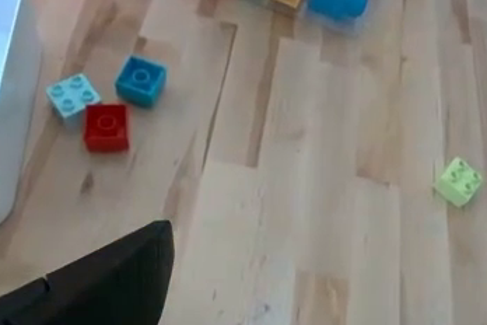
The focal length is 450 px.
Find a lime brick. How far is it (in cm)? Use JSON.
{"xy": [459, 181], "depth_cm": 40.9}
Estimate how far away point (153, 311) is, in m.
0.095
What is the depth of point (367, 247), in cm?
38.0
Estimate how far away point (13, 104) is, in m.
0.315
